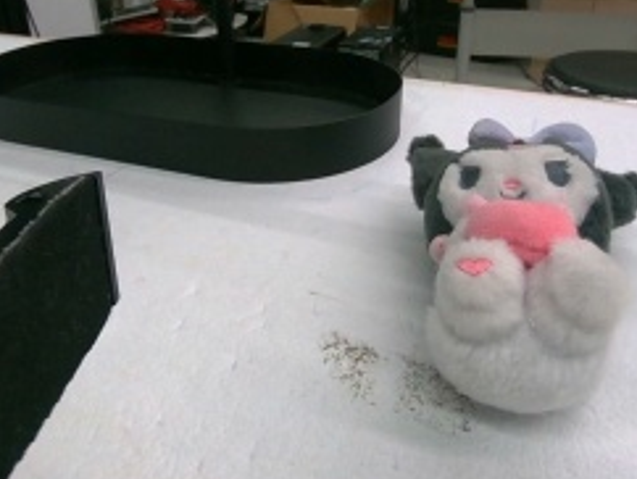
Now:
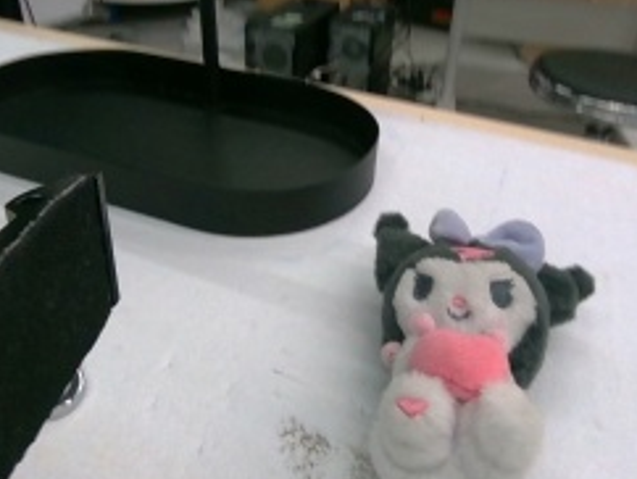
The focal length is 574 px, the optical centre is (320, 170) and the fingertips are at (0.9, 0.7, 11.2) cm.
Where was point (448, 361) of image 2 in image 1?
[510, 223]
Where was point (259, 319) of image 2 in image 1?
[290, 249]
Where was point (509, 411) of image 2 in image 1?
[587, 260]
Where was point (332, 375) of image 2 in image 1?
[375, 293]
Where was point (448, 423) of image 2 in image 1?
[518, 281]
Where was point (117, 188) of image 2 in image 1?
[134, 145]
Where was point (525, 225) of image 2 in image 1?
[572, 126]
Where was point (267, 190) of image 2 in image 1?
[291, 128]
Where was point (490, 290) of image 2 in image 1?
[545, 170]
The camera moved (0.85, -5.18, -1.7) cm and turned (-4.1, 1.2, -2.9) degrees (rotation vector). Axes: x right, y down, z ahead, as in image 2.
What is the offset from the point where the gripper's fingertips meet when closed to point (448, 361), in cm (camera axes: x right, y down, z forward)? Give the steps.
In image 1: (510, 223)
Lens distortion: small
Without the rotation = (510, 223) rotated by (4.1, -1.2, 2.9) degrees = (494, 191)
Disparity in y = 191 − 361 = -170 px
Pixels from centre = 191 − 170 = 21 px
Depth = (focal length × move down − pixels from centre × move ahead) / disparity = (574 × (-5.18) − 21 × (-1.7)) / (-170) = (-2973.32 − (-35.7)) / (-170) = -2937.62 / (-170) = 17.3 cm
Right of the camera = (x − centre x) × depth / focal length = (448 − 320) × 17.3 / 574 = 3.9 cm
Down from the camera = (y − centre y) × depth / focal length = (361 − 170) × 17.3 / 574 = 5.8 cm
From the fingertips = (right, down, depth) − fingertips = (3.9, 5.8, 17.3) − (0.9, 0.7, 11.2) = (3.0, 5.1, 6.1) cm
Between the fingers? no
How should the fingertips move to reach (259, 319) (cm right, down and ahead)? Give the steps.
In image 1: (290, 249)
Lens distortion: small
Without the rotation = (290, 249) rotated by (4.1, -1.2, 2.9) degrees = (275, 206)
Disparity in y = 206 − 319 = -113 px
Pixels from centre = 206 − 170 = 36 px
Depth = (focal length × move down − pixels from centre × move ahead) / disparity = (574 × (-5.18) − 36 × (-1.7)) / (-113) = (-2973.32 − (-61.2)) / (-113) = -2912.12 / (-113) = 25.8 cm
Right of the camera = (x − centre x) × depth / focal length = (259 − 320) × 25.8 / 574 = -2.7 cm
Down from the camera = (y − centre y) × depth / focal length = (319 − 170) × 25.8 / 574 = 6.7 cm
From the fingertips = (right, down, depth) − fingertips = (-2.7, 6.7, 25.8) − (0.9, 0.7, 11.2) = (-3.6, 6.0, 14.6) cm
Between the fingers? no
